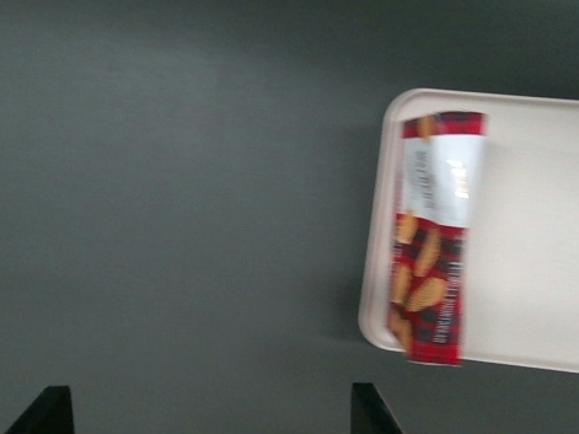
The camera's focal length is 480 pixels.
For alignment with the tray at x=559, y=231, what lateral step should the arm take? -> Roughly 32.4 centimetres to the right.
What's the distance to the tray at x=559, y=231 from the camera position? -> 46.3 centimetres.
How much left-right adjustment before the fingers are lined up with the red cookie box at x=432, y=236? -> I'd say 17.0 centimetres to the right.
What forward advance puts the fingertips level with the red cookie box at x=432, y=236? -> 23.6 centimetres forward.
